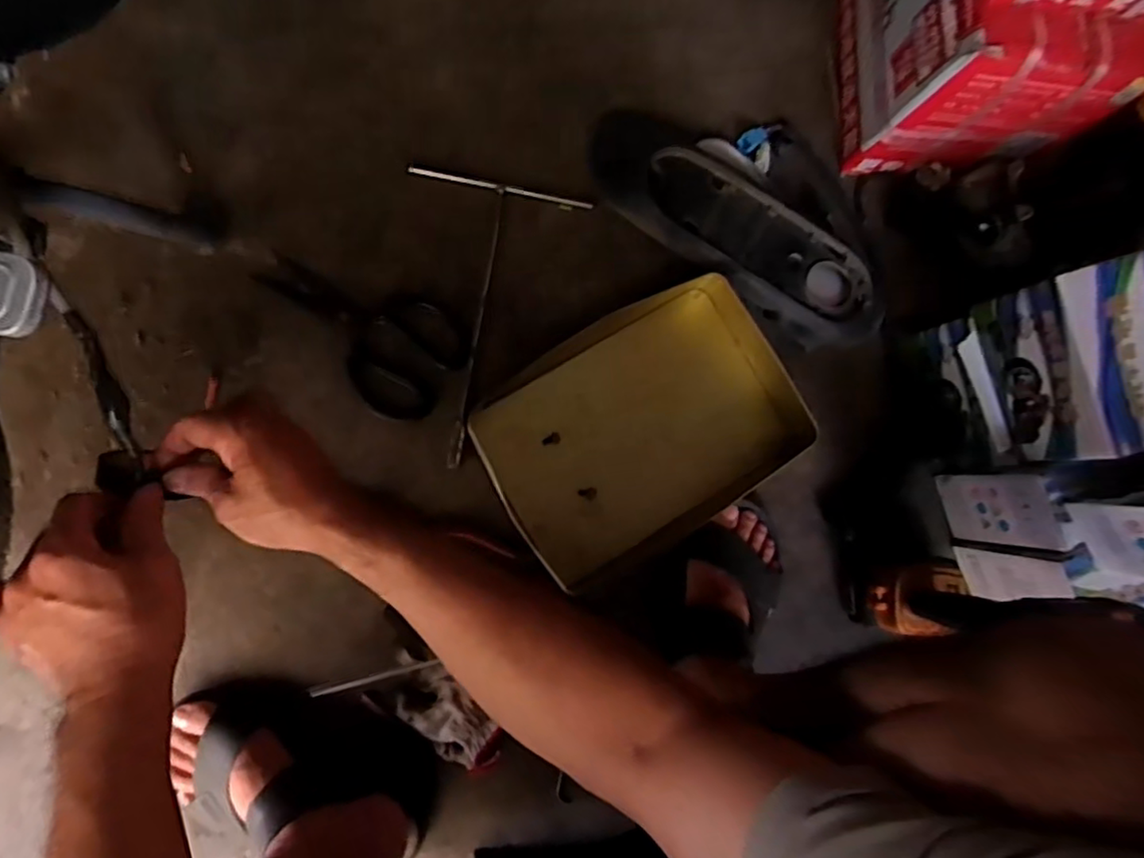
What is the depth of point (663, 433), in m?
0.63
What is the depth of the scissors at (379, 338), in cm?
63.8
